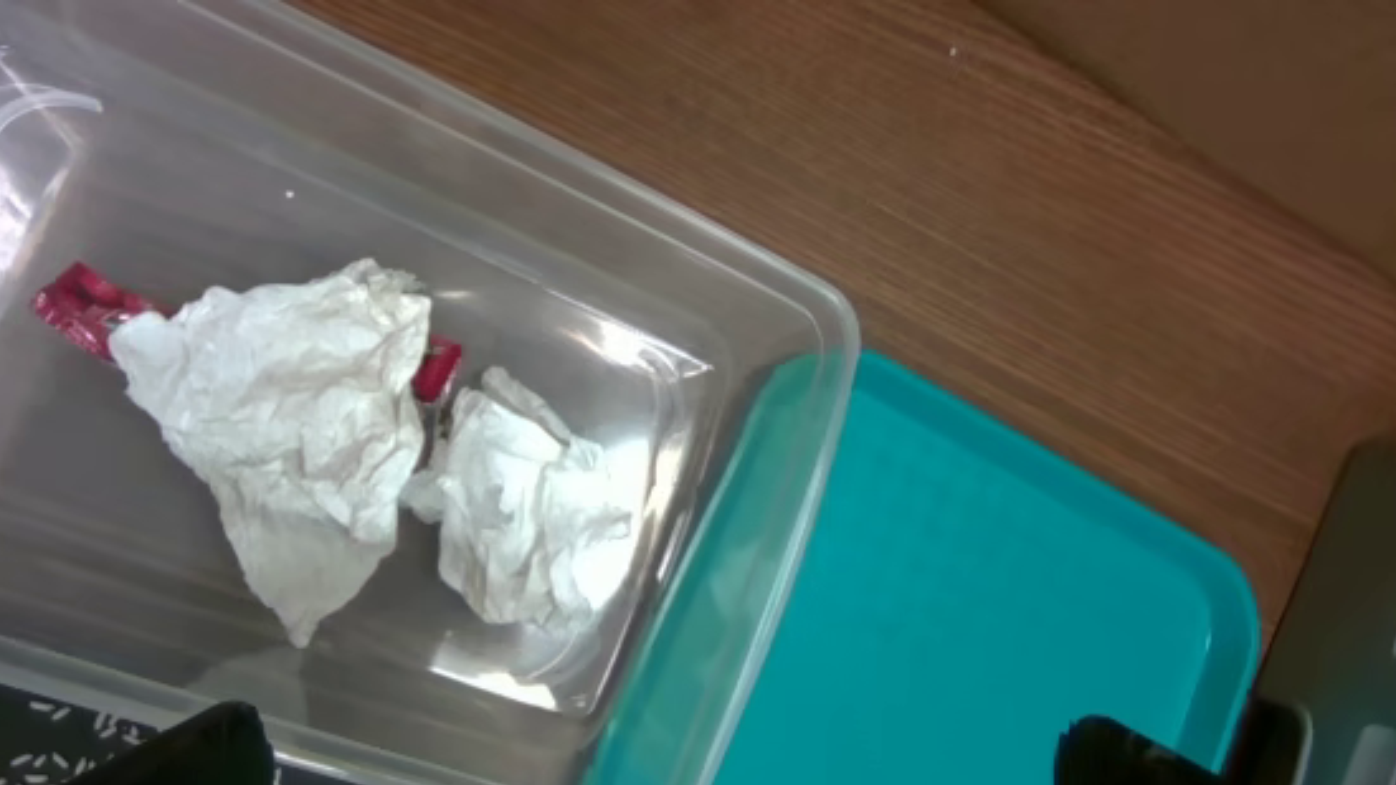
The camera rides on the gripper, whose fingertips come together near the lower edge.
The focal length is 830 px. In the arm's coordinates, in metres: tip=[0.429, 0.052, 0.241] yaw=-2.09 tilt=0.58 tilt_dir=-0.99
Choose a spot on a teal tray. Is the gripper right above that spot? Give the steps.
Teal tray: pixel (1009, 606)
Going straight down, the gripper lands at: (491, 579)
Gap right in the picture ≈ 0.251 m
Gap up in the picture ≈ -0.019 m
Picture right, in the arm's axes = (cos(yaw), sin(yaw)) = (cos(-2.09), sin(-2.09)) = (-0.496, -0.868)
Picture up, in the arm's axes = (-sin(yaw), cos(yaw)) = (0.868, -0.496)
Move = gap right × picture right + gap up × picture up = 0.251 × (-0.496, -0.868) + (-0.019) × (0.868, -0.496) = (-0.141, -0.208) m
Target = tip + move = (0.429, 0.052) + (-0.141, -0.208) = (0.288, -0.156) m
Distance to move = √((-0.141)² + (-0.208)²) = 0.251 m
Lined up (within 0.02 m)? 0.251 ≥ 0.02, so no
